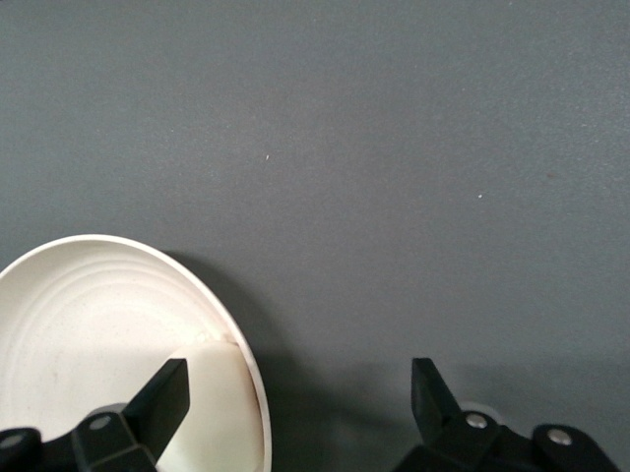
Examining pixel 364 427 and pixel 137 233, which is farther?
pixel 137 233

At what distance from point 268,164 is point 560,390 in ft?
0.583

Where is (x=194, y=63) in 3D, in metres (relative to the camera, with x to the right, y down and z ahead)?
(-0.071, -0.101, 0.218)

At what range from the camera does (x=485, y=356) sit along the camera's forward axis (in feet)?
0.582

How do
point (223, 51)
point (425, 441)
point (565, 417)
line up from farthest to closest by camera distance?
1. point (223, 51)
2. point (565, 417)
3. point (425, 441)

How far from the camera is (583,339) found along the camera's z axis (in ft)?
0.553

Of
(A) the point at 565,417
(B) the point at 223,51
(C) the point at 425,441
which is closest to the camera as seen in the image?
(C) the point at 425,441

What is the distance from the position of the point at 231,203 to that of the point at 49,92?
0.148m

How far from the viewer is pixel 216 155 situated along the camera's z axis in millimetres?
213

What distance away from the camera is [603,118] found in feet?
0.559

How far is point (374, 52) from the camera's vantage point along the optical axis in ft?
0.639

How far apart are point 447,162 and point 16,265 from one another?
0.758 feet

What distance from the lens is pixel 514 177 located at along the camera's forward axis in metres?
0.178

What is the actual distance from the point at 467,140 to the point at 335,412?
0.492 ft

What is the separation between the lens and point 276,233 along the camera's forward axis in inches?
7.99

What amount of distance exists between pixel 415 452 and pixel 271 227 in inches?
5.43

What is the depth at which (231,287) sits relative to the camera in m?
0.207

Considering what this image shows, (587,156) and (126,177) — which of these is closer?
(587,156)

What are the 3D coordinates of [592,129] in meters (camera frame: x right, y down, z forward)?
(0.125, -0.049, 0.171)

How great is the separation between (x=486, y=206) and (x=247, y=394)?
146 millimetres

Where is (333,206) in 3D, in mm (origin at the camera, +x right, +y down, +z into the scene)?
(8, -16, 197)

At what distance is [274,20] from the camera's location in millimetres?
208

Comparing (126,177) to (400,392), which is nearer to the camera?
(400,392)
